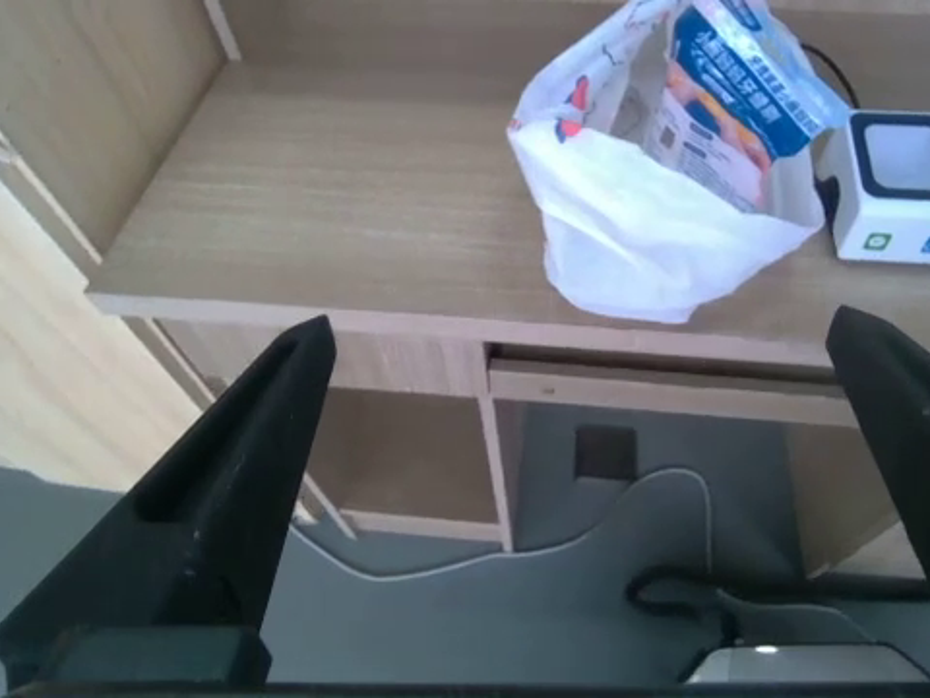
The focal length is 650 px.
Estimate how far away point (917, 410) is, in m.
0.099
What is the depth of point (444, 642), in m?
1.033
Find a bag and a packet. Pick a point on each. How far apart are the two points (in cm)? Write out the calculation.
Bag: pixel (655, 249), depth ≈ 43.8 cm
Packet: pixel (748, 105), depth ≈ 42.9 cm
Offset across the image ≈ 11.4 cm
Depth offset = 43.8 - 42.9 = 0.9 cm
Distance = √(offset across the image² + depth offset²) = √(11.4² + 0.9²) = 11.4 cm
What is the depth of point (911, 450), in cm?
10.1
